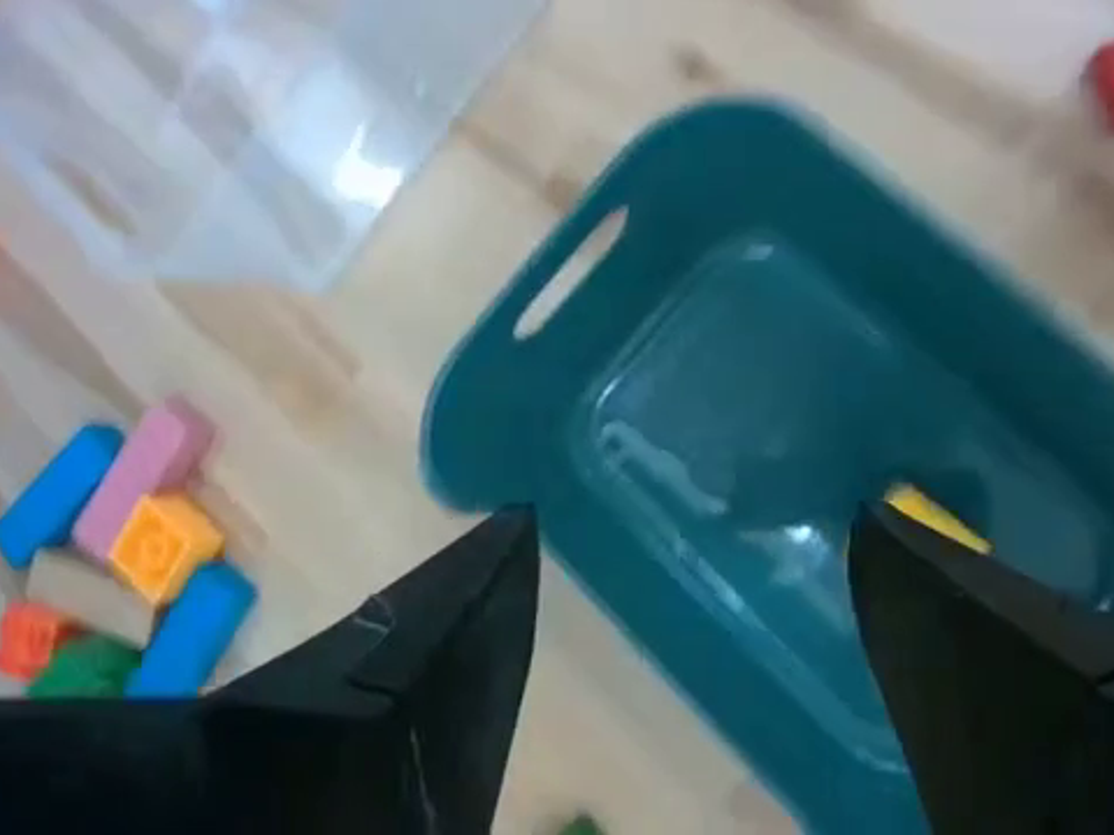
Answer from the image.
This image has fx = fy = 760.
Q1. What width must the gripper clear to close on the orange-yellow block @ (170, 541), in cm? Roughly is fine.
A1. About 4 cm across.

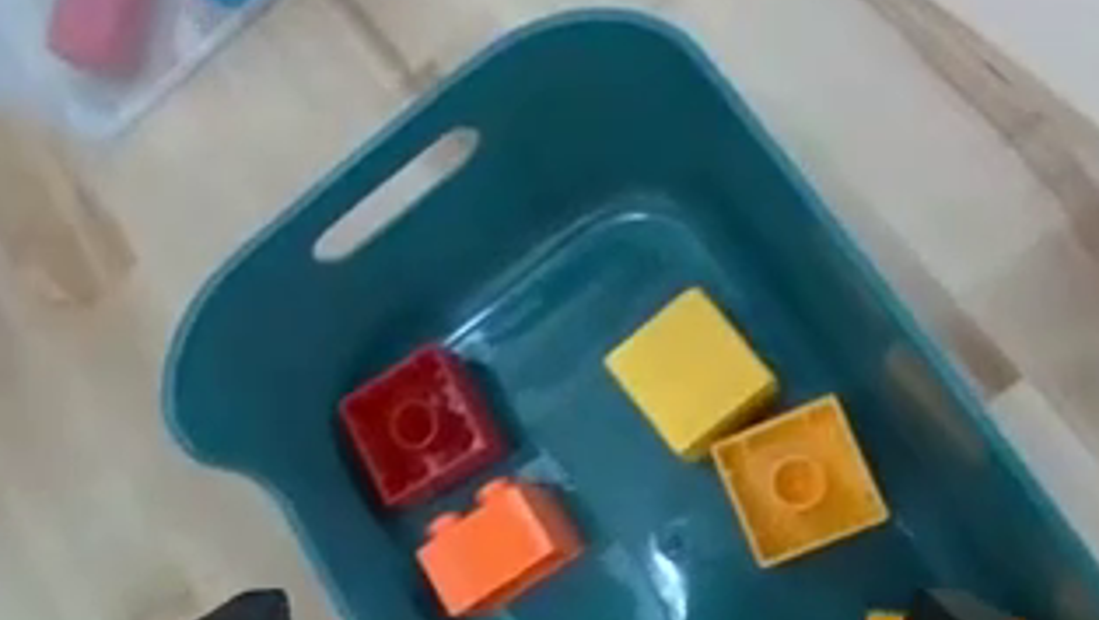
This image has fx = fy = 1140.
Q2. What width must the gripper clear to close on the orange block @ (509, 544), in cm? Roughly is fine.
A2. About 2 cm across.

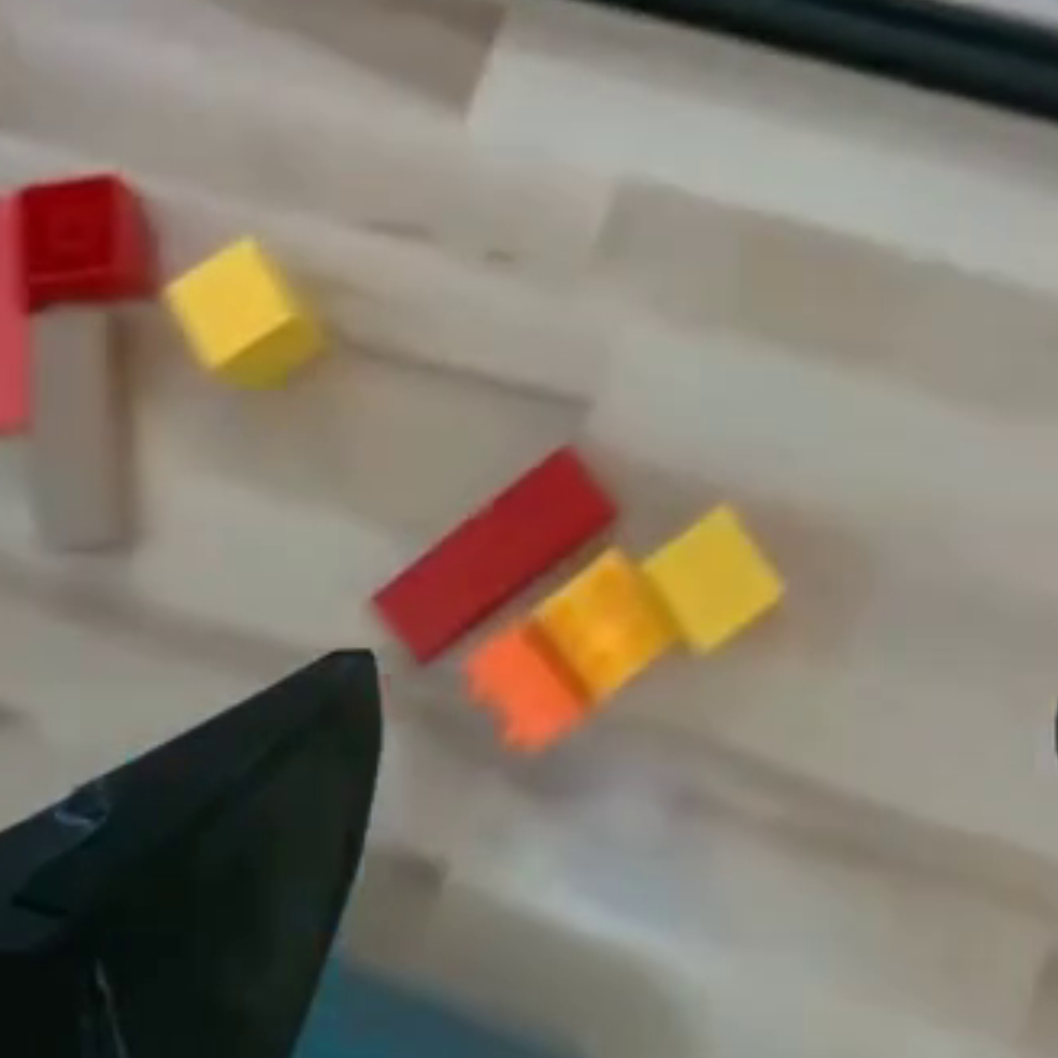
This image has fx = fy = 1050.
Q3. What width must the gripper clear to close on the yellow block @ (601, 617), in cm? Roughly is fine.
A3. About 3 cm across.

